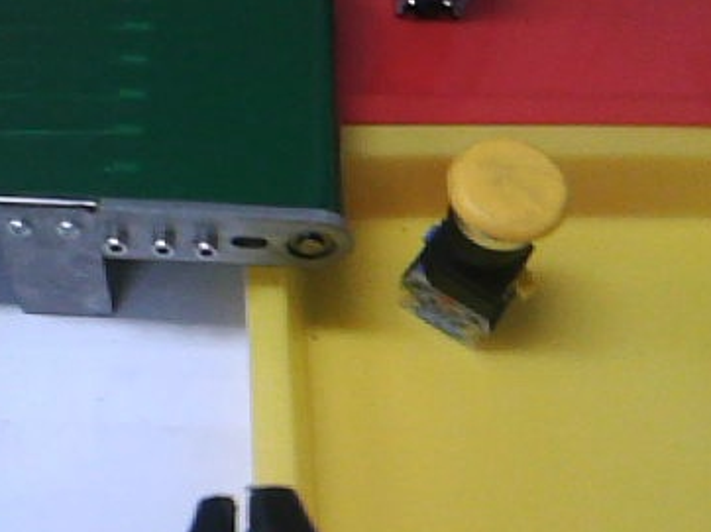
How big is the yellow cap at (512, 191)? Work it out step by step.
Real span ≈ 3.6 cm
Opposite edges: (448, 191), (566, 191)
Apparent span = 566 - 448 = 118 px
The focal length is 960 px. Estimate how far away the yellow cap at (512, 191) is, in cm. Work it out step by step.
Distance = focal length * real span / apparent span = 960 * 3.6 / 118 = 29.3 cm
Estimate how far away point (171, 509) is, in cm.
32.6
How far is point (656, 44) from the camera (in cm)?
43.9
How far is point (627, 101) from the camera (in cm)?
42.2
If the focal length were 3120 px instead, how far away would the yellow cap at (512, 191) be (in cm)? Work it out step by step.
Distance = focal length * real span / apparent span = 3120 * 3.6 / 118 = 95.2 cm
